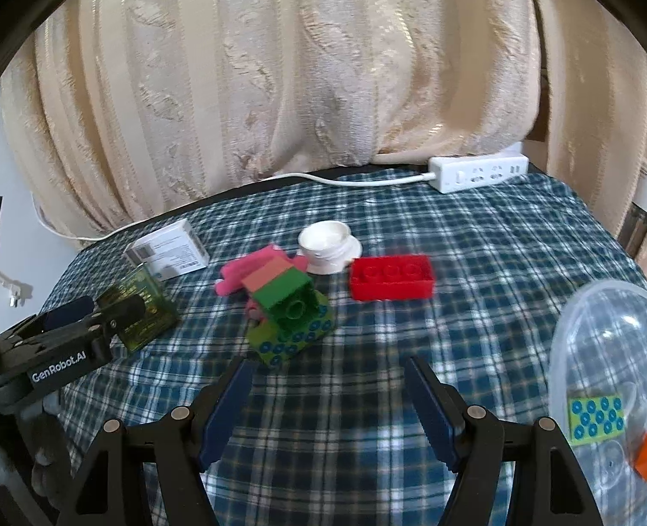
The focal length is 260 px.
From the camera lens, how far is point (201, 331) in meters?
0.217

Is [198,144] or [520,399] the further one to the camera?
[198,144]

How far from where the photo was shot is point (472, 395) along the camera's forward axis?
0.130 meters

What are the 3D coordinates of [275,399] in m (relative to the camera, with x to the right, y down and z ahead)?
(-0.033, 0.090, 0.157)

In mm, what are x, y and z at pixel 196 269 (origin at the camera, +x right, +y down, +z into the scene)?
(-153, 5, 291)

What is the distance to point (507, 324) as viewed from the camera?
15.9 cm

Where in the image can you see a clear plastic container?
(601,330)

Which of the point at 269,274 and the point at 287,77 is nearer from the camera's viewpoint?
the point at 269,274

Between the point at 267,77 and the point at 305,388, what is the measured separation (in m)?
0.411

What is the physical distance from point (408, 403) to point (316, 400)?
58 millimetres

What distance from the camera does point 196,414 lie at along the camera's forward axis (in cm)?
6.8

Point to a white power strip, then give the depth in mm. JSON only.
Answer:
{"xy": [478, 172], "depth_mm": 307}

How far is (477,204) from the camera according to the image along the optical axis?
290mm

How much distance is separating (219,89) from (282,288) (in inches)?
14.94

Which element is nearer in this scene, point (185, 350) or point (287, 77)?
point (185, 350)

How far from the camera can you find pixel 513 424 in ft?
0.194

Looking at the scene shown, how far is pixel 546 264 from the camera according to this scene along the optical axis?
19.2 centimetres

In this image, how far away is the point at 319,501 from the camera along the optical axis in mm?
101

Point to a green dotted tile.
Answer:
[598, 418]

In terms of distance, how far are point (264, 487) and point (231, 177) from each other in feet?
1.521

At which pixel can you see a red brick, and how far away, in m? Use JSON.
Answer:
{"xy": [393, 276], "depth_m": 0.195}
